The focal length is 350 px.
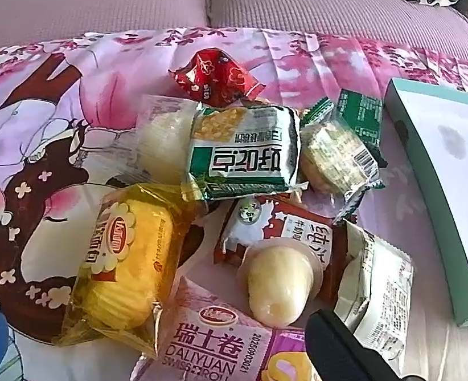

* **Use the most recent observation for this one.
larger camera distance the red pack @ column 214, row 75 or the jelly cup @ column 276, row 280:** red pack
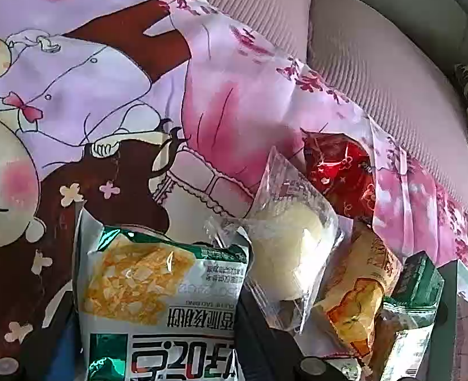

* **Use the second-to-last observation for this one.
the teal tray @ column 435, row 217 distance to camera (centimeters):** 23.5
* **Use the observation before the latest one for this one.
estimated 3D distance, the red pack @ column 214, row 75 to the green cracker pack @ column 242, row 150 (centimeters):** 11.1
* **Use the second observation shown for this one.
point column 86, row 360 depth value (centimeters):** 8.9
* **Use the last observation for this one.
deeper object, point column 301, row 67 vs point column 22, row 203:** point column 301, row 67
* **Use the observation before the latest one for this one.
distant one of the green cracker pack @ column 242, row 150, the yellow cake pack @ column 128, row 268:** green cracker pack
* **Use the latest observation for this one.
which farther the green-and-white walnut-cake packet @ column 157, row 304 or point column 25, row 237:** point column 25, row 237
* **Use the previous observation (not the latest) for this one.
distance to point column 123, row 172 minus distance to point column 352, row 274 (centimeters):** 7.5
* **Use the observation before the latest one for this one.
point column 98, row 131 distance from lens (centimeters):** 28.3
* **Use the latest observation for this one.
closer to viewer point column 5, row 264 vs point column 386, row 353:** point column 5, row 264
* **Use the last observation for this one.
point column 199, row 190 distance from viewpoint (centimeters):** 21.4
